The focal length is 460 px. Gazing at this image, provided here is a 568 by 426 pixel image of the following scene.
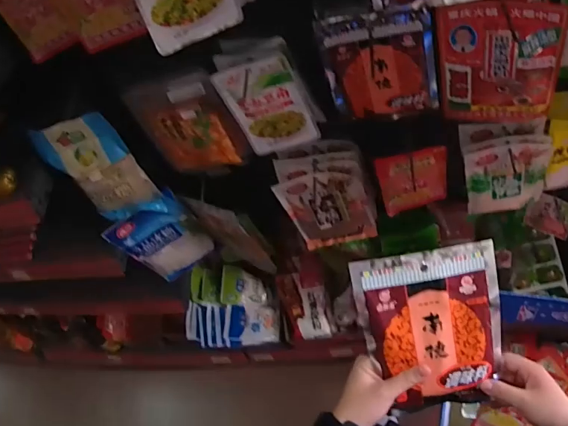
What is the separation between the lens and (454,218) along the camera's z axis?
1.176 m

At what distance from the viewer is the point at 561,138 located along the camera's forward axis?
0.637 m

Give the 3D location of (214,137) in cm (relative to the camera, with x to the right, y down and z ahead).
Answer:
(-10.1, -10.4, 64.2)

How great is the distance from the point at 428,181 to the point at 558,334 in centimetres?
38.8

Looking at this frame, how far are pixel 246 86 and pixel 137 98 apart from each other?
18.1 cm

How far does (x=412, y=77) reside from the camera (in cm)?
55.7

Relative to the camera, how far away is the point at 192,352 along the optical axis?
135.7 cm

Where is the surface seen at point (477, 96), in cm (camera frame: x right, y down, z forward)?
(25.2, -15.6, 55.6)

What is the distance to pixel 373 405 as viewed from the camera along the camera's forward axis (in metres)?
0.414

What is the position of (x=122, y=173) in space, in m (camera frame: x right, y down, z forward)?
(-0.248, -0.054, 0.663)

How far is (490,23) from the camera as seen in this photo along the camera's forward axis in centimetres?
45.1

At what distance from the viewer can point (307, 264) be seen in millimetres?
1253

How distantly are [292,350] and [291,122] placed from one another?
2.614 feet

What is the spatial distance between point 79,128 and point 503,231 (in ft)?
3.264

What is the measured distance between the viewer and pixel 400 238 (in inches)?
37.17

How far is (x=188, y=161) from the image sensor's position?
696 millimetres
